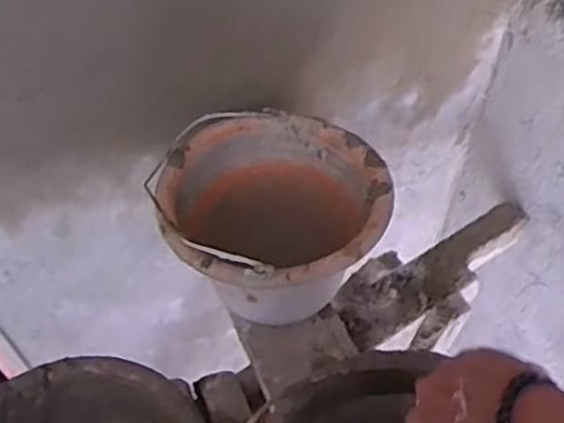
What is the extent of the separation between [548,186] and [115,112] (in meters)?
0.576

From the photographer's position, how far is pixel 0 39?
2.445 feet

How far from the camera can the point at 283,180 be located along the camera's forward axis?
880 mm

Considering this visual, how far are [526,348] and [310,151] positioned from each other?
0.541 metres

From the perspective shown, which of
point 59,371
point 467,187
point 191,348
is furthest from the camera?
point 191,348

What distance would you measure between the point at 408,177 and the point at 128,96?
0.530 m

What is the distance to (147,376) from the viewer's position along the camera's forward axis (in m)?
0.661

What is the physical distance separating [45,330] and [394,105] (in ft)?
2.462

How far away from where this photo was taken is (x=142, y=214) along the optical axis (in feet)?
3.512

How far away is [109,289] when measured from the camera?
122.9cm

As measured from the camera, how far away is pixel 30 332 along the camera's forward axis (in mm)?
1276

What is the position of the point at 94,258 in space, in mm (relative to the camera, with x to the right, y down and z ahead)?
(-305, 77, 1132)

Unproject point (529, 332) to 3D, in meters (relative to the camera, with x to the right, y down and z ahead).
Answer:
(0.399, 0.195, 1.136)

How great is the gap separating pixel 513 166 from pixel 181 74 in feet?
1.641

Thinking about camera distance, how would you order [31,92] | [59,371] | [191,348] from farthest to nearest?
[191,348], [31,92], [59,371]

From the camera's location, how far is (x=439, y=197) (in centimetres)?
126.3

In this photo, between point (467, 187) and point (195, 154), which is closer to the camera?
point (195, 154)

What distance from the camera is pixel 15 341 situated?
4.248 feet

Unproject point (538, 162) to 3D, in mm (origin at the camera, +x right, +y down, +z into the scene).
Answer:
(347, -66, 953)

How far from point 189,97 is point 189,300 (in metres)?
0.565

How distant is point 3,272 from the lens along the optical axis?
3.575 ft
